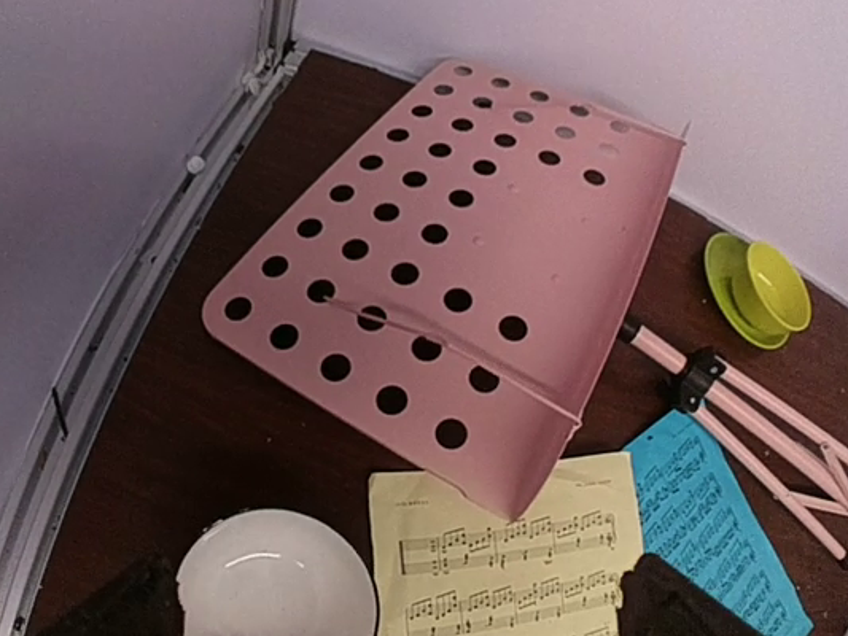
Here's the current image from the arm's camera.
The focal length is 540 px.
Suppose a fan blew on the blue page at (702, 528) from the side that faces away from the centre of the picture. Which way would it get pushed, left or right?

Left

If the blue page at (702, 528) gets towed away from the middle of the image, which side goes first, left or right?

Right

